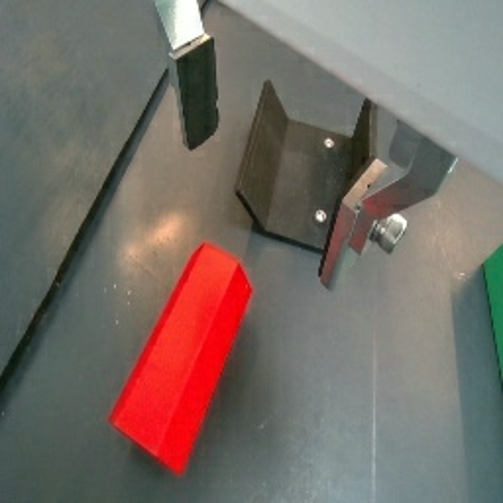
- Determine the physical width of the red bar.
A: 2.4cm
B: 4.6cm
- B
- nearer the camera? the red bar or the green board
A: the red bar
B: the green board
- A
- For the log: distance between the red bar @ <164, 403> and the green board @ <494, 268>?
A: 58.0cm
B: 28.0cm
- B
